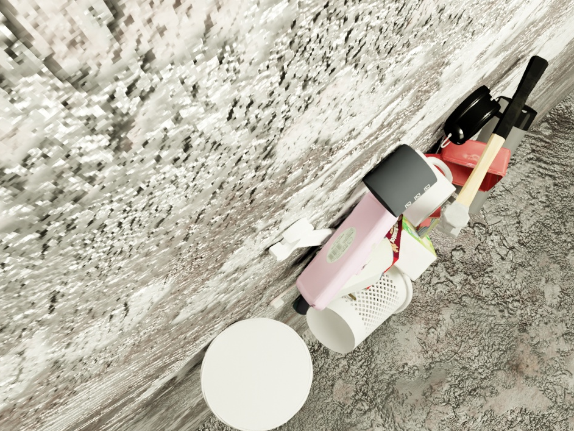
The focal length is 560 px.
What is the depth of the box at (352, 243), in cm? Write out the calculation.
Edges: (384, 207), (306, 301)
Physical size: about 19.7 cm
Apparent size = sqrt((384 - 306)^2 + (301 - 207)^2) = 122 px
Depth = focal length * physical size / apparent size = 560 * 19.7 / 122 = 90.4 cm
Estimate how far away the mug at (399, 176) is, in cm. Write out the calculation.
Edges: (377, 200), (423, 157)
Physical size: about 8.9 cm
Apparent size = sqrt((423 - 377)^2 + (200 - 157)^2) = 63 px
Depth = focal length * physical size / apparent size = 560 * 8.9 / 63 = 79.1 cm
